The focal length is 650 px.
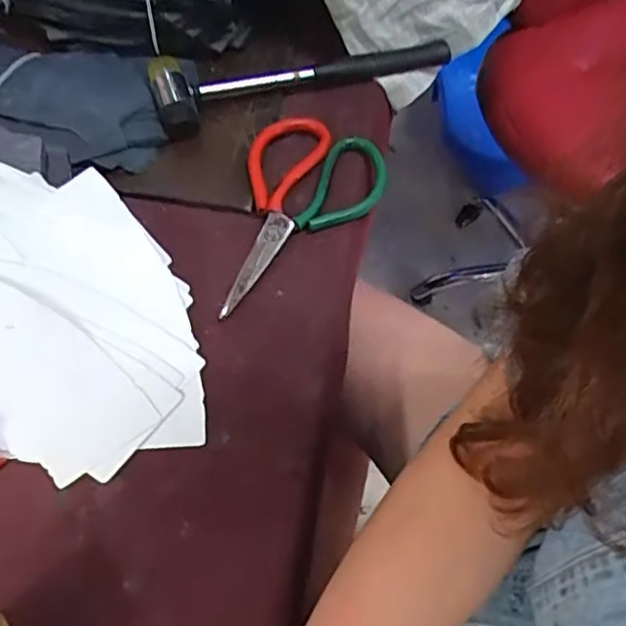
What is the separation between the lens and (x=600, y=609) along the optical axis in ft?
0.850

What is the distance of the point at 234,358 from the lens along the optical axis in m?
0.439

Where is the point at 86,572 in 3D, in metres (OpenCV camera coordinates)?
(-0.129, 0.148, 0.370)

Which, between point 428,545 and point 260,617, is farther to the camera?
point 260,617

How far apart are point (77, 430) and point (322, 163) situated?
10.99 inches

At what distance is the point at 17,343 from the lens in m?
0.404

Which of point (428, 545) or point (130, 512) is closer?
point (428, 545)

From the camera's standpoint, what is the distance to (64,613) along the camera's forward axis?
14.18 inches

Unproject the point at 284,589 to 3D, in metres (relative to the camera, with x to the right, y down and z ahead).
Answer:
(-0.016, 0.160, 0.375)

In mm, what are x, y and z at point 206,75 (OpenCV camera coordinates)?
(-100, -225, 613)

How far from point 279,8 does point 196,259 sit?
310mm

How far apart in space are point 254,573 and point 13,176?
0.286 meters

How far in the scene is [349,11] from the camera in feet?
1.808

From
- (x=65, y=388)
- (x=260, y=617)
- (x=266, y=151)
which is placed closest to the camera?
(x=260, y=617)

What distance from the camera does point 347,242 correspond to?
50.2cm

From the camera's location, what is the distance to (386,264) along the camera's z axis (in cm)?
126.8

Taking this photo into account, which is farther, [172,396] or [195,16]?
[195,16]

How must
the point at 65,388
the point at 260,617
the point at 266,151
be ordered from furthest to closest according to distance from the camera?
the point at 266,151
the point at 65,388
the point at 260,617

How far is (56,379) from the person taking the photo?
0.409 meters

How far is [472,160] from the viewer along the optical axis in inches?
51.35

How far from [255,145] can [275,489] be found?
27.3 cm

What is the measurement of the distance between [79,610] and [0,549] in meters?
0.058

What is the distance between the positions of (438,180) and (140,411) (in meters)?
0.970
